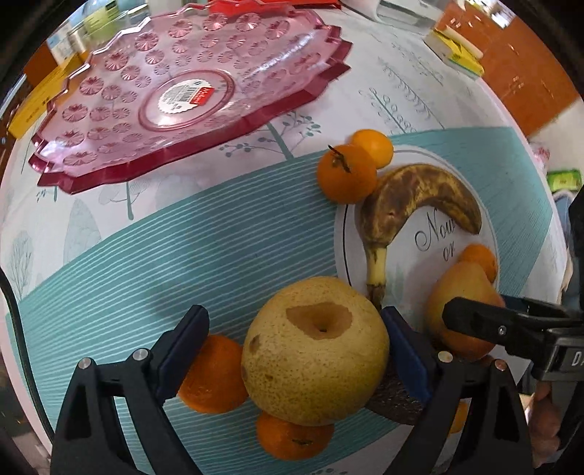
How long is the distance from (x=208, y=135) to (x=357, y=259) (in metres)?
0.12

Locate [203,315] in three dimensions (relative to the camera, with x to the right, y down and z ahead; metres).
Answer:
(-0.043, 0.033, 0.101)

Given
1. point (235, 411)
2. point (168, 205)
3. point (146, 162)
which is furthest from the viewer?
point (168, 205)

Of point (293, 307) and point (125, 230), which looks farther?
point (125, 230)

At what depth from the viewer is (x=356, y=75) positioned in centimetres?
19.8

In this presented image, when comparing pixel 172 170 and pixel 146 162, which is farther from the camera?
pixel 172 170

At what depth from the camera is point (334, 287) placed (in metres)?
0.10

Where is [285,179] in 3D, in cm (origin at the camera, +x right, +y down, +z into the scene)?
(-0.3, -4.8, 15.5)

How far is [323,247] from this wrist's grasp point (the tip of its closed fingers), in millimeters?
45

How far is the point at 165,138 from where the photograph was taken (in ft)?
0.47

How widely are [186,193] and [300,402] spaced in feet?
0.47

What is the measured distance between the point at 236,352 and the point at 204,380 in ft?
0.08

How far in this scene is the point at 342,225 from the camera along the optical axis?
0.500 feet

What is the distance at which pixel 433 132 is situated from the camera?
19.3 cm

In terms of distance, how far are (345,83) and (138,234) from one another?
9.59 inches

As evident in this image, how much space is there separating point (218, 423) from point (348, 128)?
0.25 metres

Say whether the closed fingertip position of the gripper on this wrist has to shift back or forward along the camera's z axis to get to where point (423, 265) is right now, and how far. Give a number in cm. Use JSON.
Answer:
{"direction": "forward", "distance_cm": 2.4}

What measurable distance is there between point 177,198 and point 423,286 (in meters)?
0.19

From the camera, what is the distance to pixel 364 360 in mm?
76

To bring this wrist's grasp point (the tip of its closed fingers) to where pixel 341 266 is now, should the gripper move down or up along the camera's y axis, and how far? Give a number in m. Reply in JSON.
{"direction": "up", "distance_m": 0.022}

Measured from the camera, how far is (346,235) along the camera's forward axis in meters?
0.15

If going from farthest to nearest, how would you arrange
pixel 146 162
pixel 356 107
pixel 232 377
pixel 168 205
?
1. pixel 356 107
2. pixel 168 205
3. pixel 232 377
4. pixel 146 162

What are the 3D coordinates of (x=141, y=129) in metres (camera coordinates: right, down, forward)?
(-0.135, -0.106, 0.149)

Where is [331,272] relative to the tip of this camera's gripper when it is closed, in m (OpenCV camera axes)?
(0.027, -0.019, 0.014)

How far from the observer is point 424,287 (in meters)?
0.15

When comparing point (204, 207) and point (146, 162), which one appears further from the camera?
point (204, 207)

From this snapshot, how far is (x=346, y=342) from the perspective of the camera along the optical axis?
78 millimetres
